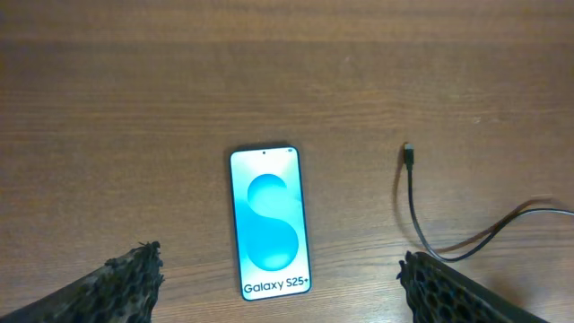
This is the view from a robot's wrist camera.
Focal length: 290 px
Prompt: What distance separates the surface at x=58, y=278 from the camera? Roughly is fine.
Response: 28 cm.

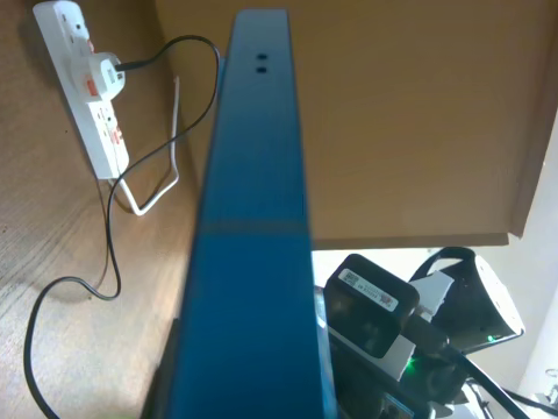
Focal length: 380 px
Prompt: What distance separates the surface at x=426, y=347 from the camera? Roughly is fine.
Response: 19 cm.

